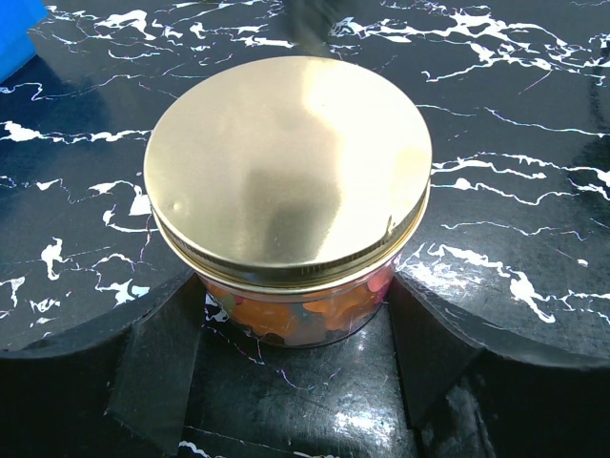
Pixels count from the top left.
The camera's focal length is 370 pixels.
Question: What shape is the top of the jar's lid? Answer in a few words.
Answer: Round, like a circle

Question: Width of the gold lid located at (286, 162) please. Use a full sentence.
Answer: To grasp the gold lid located at (286, 162), the gripper must open about 7.7 cm.

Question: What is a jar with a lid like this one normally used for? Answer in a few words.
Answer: Storing small items

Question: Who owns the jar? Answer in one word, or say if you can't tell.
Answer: Unknown

